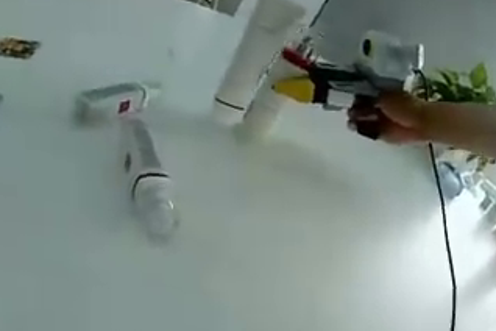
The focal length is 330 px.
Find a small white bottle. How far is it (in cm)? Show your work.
Pixel: (150, 188)
Opposite edges: (128, 182), (168, 174)
Apparent size = √((168 - 128)² + (182 - 174)²) = 41 px
Actual size ≈ 3.3 cm
Distance from the camera = focal length · actual size / apparent size = 330 · 3.3 / 41 = 26.6 cm
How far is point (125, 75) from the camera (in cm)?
40.7
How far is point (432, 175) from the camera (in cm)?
83.3
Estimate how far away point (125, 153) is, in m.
0.298
